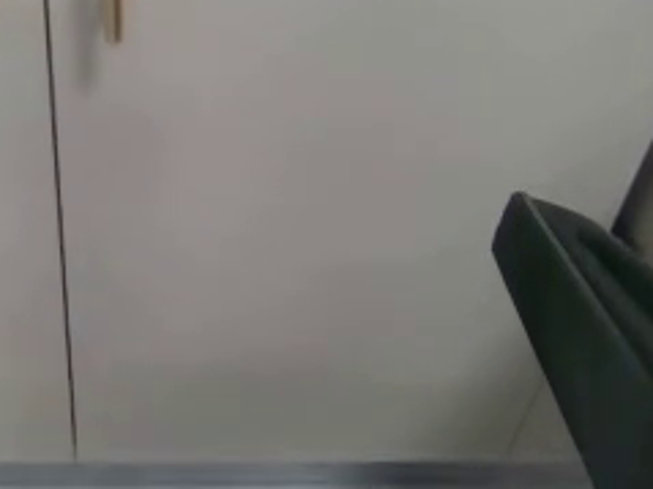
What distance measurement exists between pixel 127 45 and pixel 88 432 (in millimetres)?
383

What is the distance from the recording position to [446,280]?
2.324ft

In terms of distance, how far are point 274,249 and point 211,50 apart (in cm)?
17.2

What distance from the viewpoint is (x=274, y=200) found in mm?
629

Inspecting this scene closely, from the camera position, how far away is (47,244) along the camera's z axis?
2.016 ft

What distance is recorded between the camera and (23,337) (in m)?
0.668

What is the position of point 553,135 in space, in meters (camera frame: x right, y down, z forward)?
(0.146, -0.072, 0.639)

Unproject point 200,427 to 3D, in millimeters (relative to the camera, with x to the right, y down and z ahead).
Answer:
(-113, 165, 777)

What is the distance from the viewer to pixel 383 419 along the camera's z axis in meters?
0.810

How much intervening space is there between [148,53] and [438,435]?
46.7 cm

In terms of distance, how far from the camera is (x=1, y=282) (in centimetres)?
62.8

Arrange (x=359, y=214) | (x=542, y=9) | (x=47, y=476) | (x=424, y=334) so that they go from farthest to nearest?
(x=47, y=476) > (x=424, y=334) > (x=359, y=214) > (x=542, y=9)

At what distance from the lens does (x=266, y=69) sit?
0.561 metres

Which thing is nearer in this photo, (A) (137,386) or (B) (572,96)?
(B) (572,96)

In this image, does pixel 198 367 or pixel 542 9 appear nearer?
pixel 542 9

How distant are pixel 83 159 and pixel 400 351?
1.045 ft

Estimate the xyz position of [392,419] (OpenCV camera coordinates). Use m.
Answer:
(0.055, 0.157, 0.811)

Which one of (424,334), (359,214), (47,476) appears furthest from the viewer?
(47,476)

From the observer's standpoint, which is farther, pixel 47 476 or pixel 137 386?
pixel 47 476

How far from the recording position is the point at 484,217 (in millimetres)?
673

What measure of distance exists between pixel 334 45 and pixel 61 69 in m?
0.171

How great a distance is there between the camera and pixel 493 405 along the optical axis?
0.818 metres

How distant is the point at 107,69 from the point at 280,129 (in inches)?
4.83
